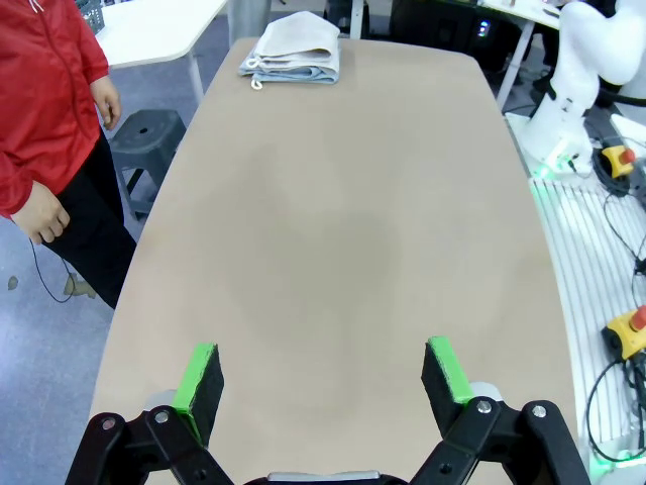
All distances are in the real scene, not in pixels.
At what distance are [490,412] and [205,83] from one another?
2.456 metres

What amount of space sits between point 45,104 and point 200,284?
438 millimetres

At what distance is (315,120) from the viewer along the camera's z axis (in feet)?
2.014

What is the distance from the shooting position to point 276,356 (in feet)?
1.306

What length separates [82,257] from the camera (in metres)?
0.695

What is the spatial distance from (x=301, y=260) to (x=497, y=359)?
0.905 ft

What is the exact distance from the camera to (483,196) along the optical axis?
53.3cm

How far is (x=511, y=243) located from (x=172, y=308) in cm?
47.4

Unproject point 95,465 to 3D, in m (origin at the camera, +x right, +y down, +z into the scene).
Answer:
(-0.057, 0.054, 0.067)

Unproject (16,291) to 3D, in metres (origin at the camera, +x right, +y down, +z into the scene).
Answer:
(-1.506, 0.208, 1.347)

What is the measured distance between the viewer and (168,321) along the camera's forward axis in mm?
415

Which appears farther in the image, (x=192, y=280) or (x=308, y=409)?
(x=192, y=280)

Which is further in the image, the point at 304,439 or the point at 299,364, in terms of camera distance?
the point at 299,364

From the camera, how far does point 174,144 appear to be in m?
1.332

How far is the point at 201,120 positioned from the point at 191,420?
624mm

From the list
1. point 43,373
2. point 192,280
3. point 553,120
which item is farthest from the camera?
point 43,373

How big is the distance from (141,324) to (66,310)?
4.260 ft

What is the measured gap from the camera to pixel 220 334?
0.409 metres

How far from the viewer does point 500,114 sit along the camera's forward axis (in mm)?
655

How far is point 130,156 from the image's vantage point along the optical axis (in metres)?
1.253

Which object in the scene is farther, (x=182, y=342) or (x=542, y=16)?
(x=542, y=16)

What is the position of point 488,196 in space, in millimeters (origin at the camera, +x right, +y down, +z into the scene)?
(262, -83, 534)

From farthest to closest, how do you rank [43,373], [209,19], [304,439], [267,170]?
1. [43,373]
2. [209,19]
3. [267,170]
4. [304,439]
